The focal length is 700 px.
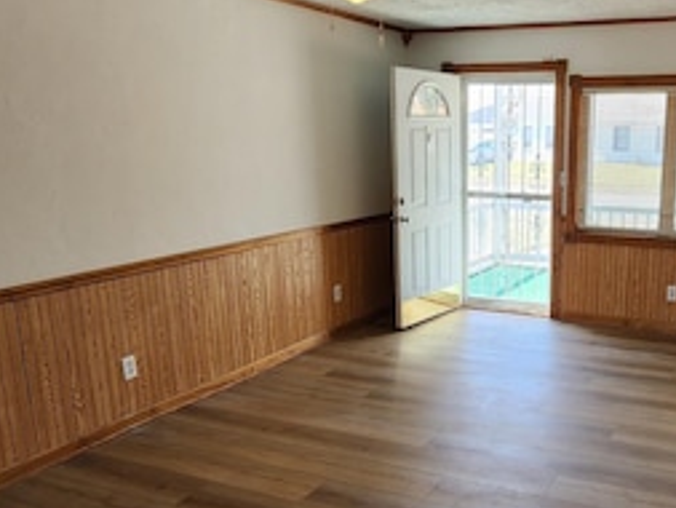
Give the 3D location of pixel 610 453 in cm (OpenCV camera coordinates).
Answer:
(124, 91, 293)

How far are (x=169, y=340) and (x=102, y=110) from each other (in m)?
1.18

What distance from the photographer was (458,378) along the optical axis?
13.2 feet

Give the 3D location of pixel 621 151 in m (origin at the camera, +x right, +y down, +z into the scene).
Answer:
(2.08, -0.76, 4.84)

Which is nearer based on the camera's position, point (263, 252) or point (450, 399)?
point (450, 399)

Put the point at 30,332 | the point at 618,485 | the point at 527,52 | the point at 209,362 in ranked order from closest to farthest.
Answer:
1. the point at 618,485
2. the point at 30,332
3. the point at 209,362
4. the point at 527,52

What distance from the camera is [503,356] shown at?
4.36 meters

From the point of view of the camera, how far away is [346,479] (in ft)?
9.67

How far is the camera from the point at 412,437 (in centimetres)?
329

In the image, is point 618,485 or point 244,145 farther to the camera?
point 244,145

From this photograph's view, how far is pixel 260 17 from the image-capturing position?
173 inches

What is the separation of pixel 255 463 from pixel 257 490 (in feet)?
0.83

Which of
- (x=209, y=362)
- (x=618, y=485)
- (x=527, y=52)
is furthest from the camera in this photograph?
(x=527, y=52)

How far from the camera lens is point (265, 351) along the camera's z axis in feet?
14.9

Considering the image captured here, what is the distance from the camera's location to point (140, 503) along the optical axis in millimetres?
2945

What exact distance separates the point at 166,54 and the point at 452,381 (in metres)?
2.27

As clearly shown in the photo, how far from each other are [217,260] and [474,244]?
344 centimetres

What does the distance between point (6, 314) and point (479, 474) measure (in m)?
2.06

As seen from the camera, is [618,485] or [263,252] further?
[263,252]

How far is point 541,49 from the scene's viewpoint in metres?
5.01

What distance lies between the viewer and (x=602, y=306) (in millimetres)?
4976

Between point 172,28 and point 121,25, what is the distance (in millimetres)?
313

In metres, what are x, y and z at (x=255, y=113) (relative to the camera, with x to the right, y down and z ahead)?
(-0.43, -0.81, 4.40)
